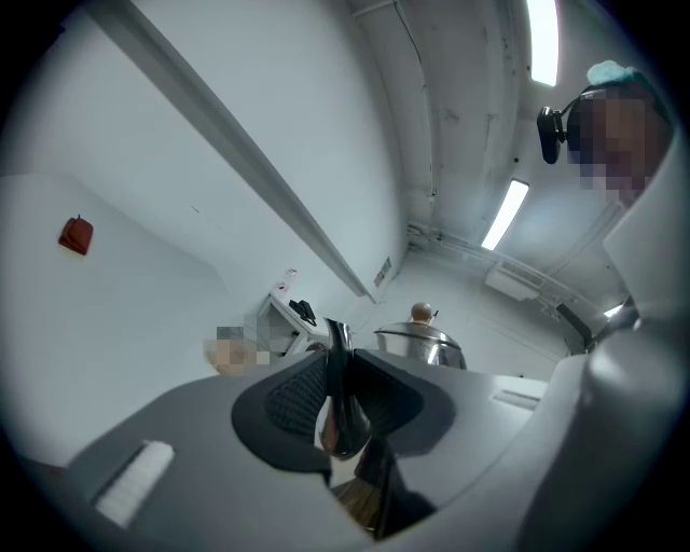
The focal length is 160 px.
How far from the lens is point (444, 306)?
2883 millimetres

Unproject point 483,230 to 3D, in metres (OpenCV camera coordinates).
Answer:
(2.289, -0.724, 2.141)

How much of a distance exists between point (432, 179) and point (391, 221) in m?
0.832

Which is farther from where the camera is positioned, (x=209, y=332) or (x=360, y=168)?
(x=360, y=168)

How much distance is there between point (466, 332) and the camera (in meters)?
2.539

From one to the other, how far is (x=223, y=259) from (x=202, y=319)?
74.5 centimetres

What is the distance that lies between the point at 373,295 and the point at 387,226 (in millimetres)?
1307

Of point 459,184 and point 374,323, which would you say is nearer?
point 459,184

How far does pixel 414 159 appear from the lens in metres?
1.795

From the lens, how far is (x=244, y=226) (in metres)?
0.997

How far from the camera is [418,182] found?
6.801 feet

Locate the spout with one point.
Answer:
[336,394]

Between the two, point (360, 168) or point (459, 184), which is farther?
point (459, 184)

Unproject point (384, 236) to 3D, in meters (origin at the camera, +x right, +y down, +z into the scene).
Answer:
(0.610, -0.566, 2.371)

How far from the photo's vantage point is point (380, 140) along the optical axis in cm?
142.1

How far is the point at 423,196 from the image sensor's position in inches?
82.26

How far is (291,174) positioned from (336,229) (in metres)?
0.673

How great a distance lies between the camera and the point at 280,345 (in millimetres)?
1794
